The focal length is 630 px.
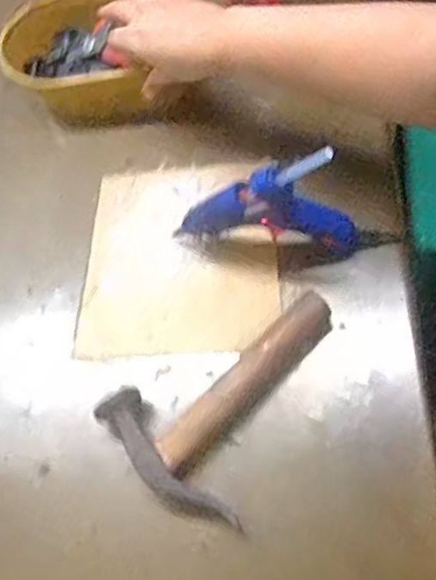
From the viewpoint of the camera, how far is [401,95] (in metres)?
0.385

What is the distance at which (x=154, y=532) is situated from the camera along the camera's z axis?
44.1 centimetres

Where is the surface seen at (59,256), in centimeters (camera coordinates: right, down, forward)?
(-13.3, -3.1, 55.3)

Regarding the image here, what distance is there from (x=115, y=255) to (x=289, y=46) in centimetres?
22.6

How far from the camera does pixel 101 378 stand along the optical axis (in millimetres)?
486

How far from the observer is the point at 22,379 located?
0.502m

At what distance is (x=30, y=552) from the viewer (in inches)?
17.85

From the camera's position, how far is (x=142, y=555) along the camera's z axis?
17.23 inches

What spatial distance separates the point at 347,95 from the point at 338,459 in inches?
9.65

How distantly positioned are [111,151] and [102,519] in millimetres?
318

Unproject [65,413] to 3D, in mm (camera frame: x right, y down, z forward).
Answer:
(-107, 85, 483)

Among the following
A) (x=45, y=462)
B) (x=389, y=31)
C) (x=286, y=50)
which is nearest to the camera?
(x=389, y=31)

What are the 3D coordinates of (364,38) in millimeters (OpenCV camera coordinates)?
(94, -163, 386)

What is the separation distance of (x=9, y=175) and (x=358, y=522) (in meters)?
0.430

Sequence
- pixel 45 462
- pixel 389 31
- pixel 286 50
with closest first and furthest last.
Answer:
pixel 389 31, pixel 286 50, pixel 45 462

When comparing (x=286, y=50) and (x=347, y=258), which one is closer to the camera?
(x=286, y=50)

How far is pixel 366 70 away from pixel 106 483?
32.7 centimetres

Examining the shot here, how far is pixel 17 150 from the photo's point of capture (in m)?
0.624

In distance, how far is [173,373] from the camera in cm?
47.7

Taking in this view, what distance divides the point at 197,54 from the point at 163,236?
152 millimetres

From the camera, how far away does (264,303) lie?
491 mm

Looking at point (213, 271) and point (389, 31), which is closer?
point (389, 31)
